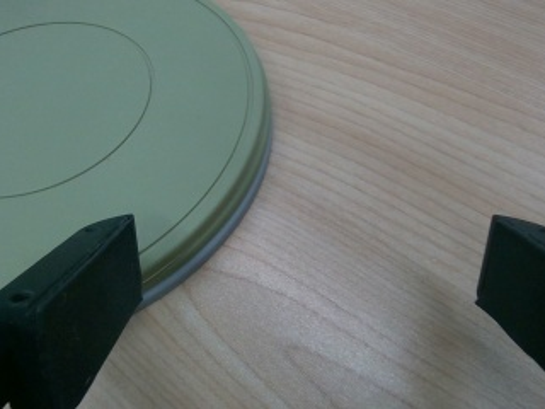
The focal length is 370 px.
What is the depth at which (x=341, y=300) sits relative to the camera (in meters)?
0.11

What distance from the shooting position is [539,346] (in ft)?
0.23

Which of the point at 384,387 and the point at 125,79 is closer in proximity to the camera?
the point at 384,387

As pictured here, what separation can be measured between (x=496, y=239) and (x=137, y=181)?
9.6 cm

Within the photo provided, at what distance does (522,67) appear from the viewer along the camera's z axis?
0.16 meters

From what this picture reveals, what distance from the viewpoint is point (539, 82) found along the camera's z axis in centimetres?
15.1

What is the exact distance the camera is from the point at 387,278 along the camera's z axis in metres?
0.11

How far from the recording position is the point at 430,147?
135 mm

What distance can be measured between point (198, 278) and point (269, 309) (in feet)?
0.08

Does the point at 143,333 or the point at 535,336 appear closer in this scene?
the point at 535,336

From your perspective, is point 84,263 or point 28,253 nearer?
point 84,263

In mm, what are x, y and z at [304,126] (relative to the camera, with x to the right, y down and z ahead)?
(12, -29, 140)

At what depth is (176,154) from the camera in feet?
0.39

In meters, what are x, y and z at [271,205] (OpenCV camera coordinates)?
(0.000, 0.000, 0.124)

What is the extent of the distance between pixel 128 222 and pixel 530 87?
0.535 feet

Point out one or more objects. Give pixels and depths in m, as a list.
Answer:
- plate [45,135]: 0.105 m

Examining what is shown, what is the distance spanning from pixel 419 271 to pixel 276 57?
0.347 ft

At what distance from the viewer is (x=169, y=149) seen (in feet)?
0.39
